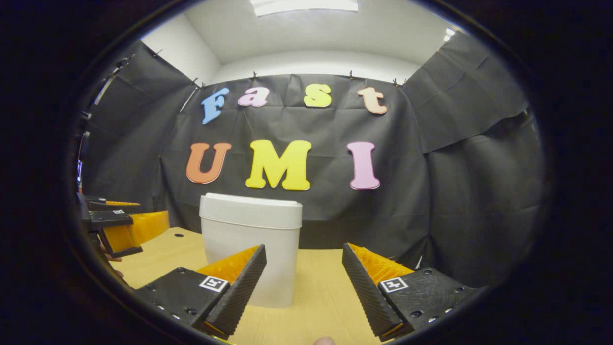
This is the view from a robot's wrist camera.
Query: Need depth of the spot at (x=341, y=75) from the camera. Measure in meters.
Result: 0.99 meters
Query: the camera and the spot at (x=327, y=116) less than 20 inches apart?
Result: No
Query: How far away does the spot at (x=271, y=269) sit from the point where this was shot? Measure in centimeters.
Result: 22 centimeters
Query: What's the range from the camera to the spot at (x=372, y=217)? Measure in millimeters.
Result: 753 millimeters
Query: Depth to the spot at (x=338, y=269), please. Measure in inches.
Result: 19 inches
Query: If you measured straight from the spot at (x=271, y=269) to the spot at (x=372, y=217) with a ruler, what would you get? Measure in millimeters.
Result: 675 millimeters
